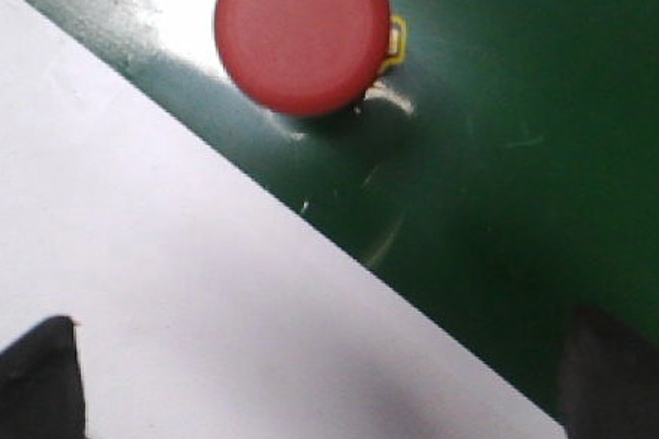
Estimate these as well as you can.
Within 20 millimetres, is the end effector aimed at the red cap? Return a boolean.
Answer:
false
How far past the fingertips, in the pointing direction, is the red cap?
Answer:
The axial distance from the jaws to the red cap is 61 millimetres.
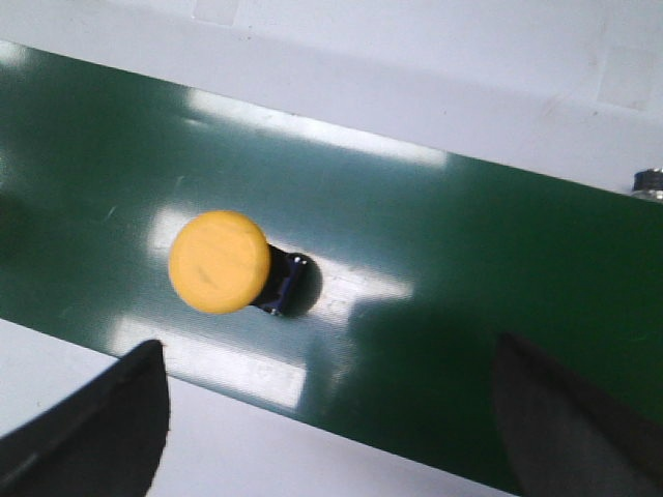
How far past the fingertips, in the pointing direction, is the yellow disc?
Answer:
The axial distance from the jaws to the yellow disc is 65 millimetres.
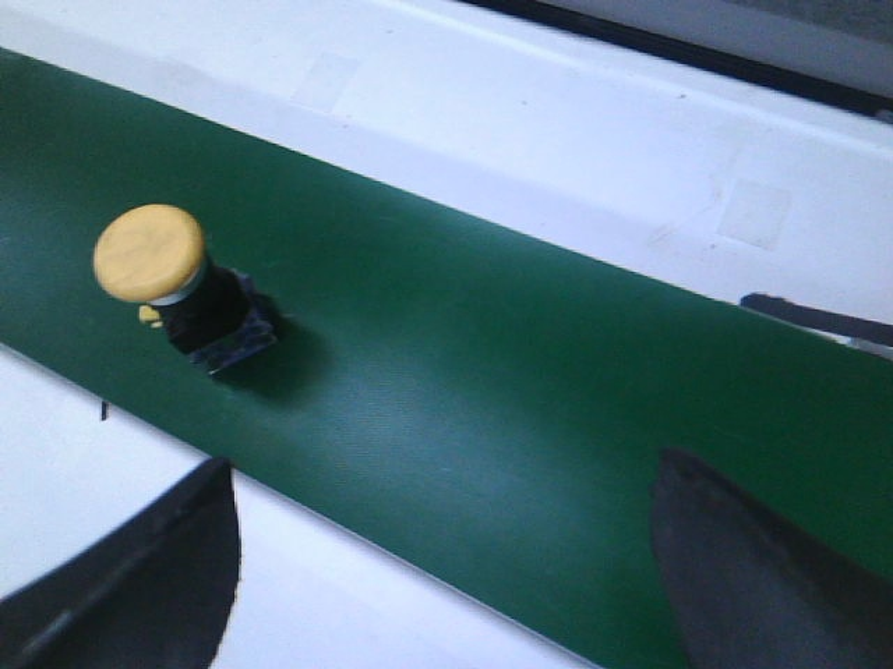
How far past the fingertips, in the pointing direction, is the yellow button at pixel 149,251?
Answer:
The axial distance from the jaws to the yellow button at pixel 149,251 is 132 millimetres.
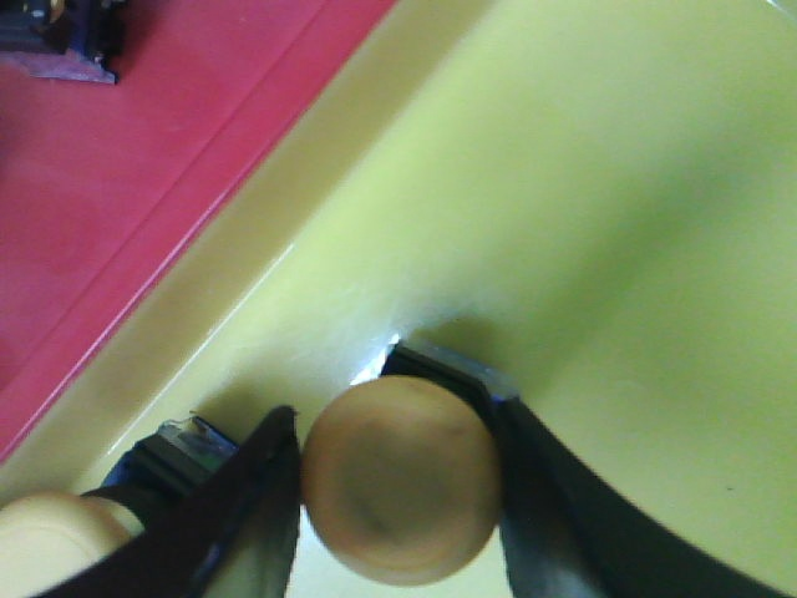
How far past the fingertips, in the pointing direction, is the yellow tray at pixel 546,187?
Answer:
The axial distance from the jaws to the yellow tray is 85 millimetres.
